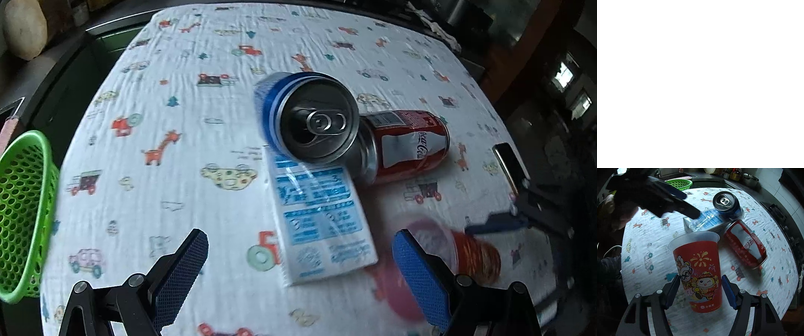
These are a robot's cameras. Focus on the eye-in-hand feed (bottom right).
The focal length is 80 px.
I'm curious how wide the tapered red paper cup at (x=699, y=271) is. Approx. 5.9 cm
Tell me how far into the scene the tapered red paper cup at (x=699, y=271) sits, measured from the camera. Approx. 9.8 cm
